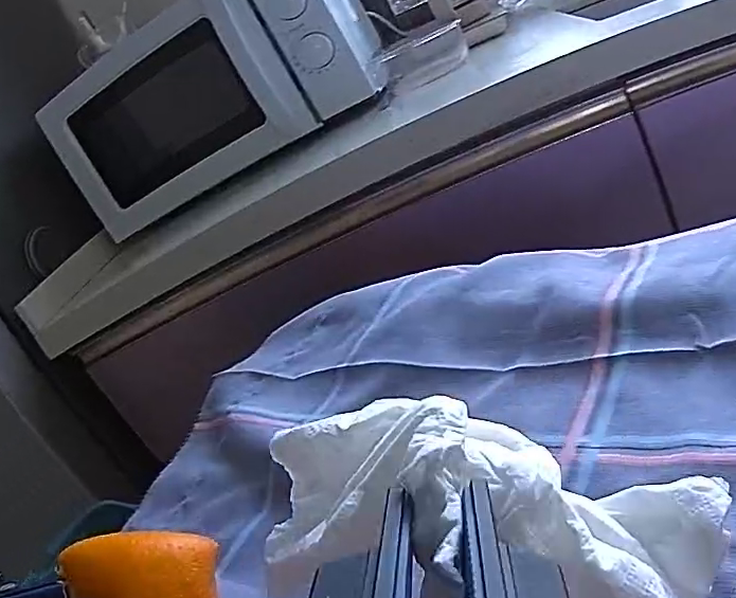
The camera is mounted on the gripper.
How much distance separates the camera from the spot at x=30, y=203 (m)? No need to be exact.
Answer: Around 0.87 m.
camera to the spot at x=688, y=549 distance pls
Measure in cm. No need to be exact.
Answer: About 12 cm.
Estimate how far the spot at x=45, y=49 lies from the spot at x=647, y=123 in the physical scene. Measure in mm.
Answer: Somewhere around 1014 mm.
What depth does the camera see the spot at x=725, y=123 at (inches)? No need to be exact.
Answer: It's 22 in away.
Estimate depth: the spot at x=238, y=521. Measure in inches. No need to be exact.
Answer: Maybe 13 in.
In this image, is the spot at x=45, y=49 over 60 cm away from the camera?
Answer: yes
